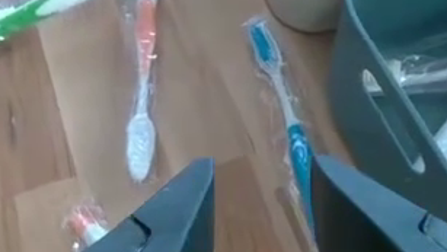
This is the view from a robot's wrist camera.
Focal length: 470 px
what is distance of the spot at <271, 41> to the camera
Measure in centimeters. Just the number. 26.1
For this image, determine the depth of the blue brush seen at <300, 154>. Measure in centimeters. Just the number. 24.1
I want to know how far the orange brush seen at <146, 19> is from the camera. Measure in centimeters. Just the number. 26.8
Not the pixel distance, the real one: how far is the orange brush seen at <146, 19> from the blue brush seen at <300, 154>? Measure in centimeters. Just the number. 11.5
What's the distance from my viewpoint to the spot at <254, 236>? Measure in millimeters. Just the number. 225
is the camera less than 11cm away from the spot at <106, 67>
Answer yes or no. No.
